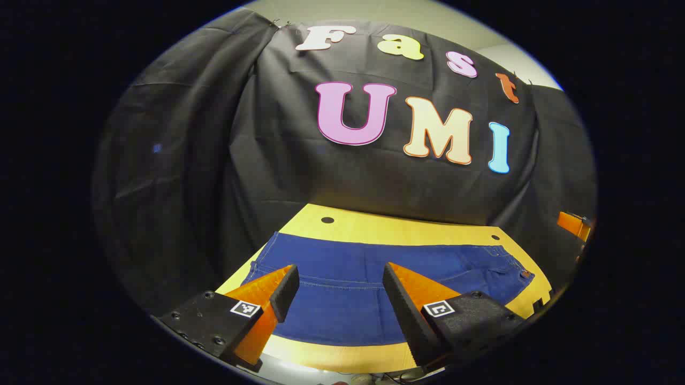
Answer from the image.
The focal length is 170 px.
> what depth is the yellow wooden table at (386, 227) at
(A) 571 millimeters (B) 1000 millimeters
(A)
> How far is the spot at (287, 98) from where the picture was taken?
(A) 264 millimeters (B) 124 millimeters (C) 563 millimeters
(C)
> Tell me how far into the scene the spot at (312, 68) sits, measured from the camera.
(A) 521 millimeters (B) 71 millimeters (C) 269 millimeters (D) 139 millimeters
(A)
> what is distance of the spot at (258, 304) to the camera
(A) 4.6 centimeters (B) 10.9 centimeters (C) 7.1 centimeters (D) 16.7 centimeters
(C)
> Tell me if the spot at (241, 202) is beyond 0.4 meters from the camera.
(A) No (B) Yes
(B)
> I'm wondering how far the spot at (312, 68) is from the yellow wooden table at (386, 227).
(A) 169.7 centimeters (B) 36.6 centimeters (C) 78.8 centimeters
(C)
